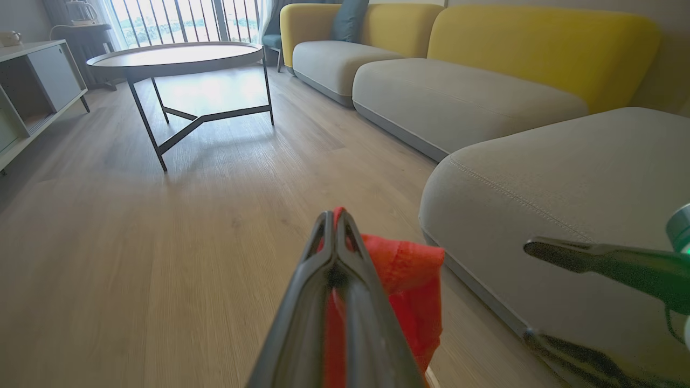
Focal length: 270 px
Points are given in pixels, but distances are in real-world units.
Point column 136, row 334 lies at a distance from point column 497, row 307 of about 87 cm.
Point column 264, row 160 lies at roughly 133 cm from the camera.
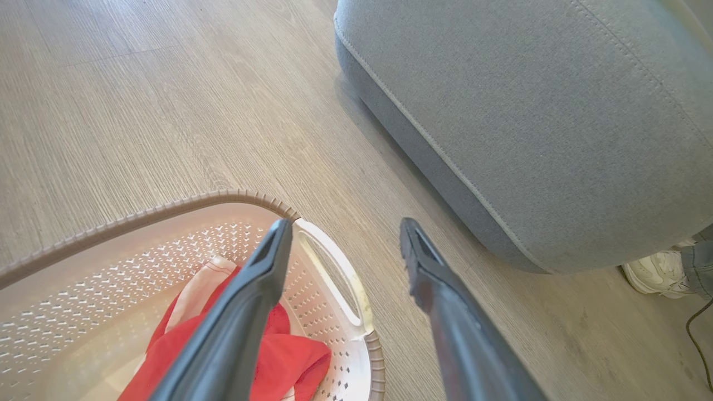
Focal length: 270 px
Point column 590, row 312 lies at a distance from point column 395, row 175 of about 50 cm.
Point column 317, row 236 lies at roughly 23 cm from the camera.
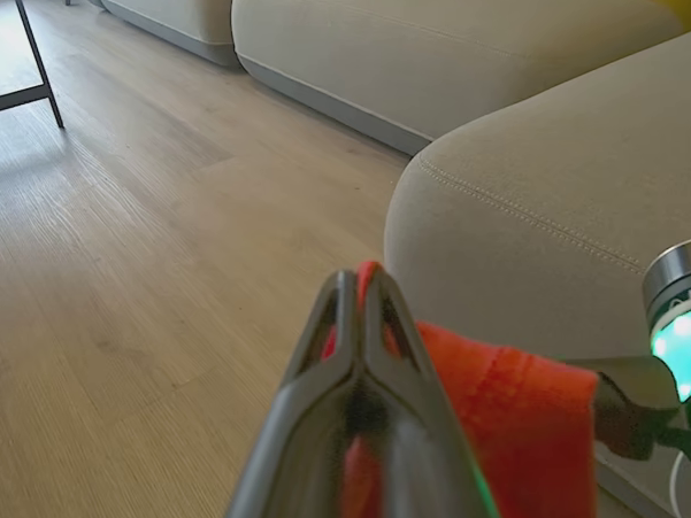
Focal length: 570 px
Point column 75, row 94 lies at a distance from point column 76, row 28 of about 85 cm.
Point column 443, row 225 lies at roughly 65 cm from the camera.
